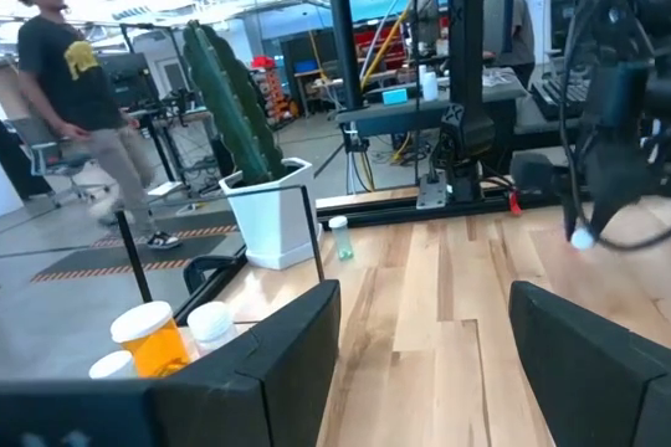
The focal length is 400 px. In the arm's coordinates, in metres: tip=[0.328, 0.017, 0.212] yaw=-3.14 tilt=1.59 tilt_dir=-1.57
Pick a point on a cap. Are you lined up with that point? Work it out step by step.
Cap: pixel (583, 239)
Where the gripper would land if it went straight down: below the picture
Gap right in the picture: about 0.200 m
Gap up in the picture: about 0.355 m
Picture right, in the arm's axes = (cos(yaw), sin(yaw)) = (cos(-3.14), sin(-3.14)) = (-1.000, -0.002)
Picture up, in the arm's axes = (-sin(yaw), cos(yaw)) = (0.002, -1.000)
Move = gap right * picture right + gap up * picture up = 0.200 * (-1.000, -0.002) + 0.355 * (0.002, -1.000) = (-0.199, -0.355) m
Target = tip + move = (0.328, 0.017) + (-0.199, -0.355) = (0.129, -0.338) m
Length of the move = sqrt((-0.199)^2 + (-0.355)^2) = 0.407 m
Lined up (within 0.02 m)? 0.407 >= 0.02, so no
